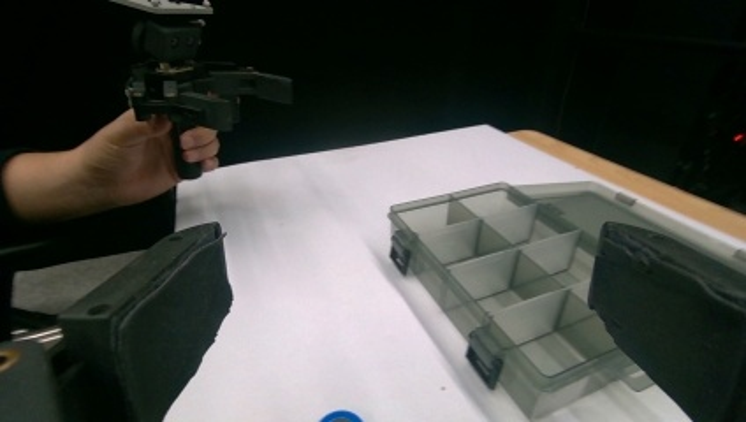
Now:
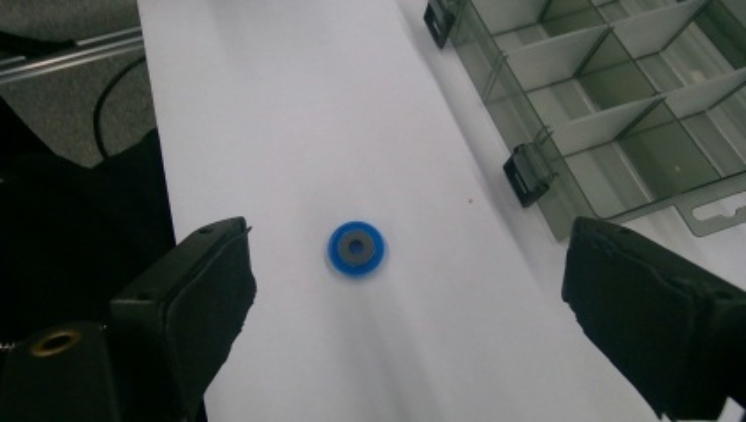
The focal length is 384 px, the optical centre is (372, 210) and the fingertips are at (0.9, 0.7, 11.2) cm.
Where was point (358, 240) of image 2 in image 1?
out of view
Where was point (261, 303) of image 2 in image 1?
out of view
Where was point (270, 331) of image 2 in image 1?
out of view
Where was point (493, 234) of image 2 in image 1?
[468, 418]
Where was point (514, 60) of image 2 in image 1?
[457, 273]
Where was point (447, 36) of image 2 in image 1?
[408, 266]
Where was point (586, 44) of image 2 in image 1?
[508, 262]
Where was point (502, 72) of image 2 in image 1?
[449, 282]
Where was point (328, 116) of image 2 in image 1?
[314, 326]
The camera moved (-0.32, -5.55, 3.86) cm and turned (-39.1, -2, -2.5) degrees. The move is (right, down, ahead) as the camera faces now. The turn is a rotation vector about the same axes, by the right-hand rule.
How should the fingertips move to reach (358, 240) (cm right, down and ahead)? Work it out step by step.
Same point in image 1: out of view, so can't triangulate
Estimated depth ~ 19.9 cm
Right of the camera = (x - centre x) * depth / focal length = (358 - 372) * 19.9 / 384 = -0.7 cm
Down from the camera = (y - centre y) * depth / focal length = (240 - 210) * 19.9 / 384 = 1.6 cm
Offset = (right, down, depth) - fingertips = (-0.7, 1.6, 19.9) - (0.9, 0.7, 11.2) = (-1.6, 0.9, 8.7) cm
Between the fingers? no
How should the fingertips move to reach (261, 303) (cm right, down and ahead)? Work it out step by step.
Same point in image 1: out of view, so can't triangulate
Estimated depth ~ 19.5 cm
Right of the camera = (x - centre x) * depth / focal length = (261 - 372) * 19.5 / 384 = -5.6 cm
Down from the camera = (y - centre y) * depth / focal length = (303 - 210) * 19.5 / 384 = 4.7 cm
Offset = (right, down, depth) - fingertips = (-5.6, 4.7, 19.5) - (0.9, 0.7, 11.2) = (-6.5, 4.0, 8.3) cm
Between the fingers? no
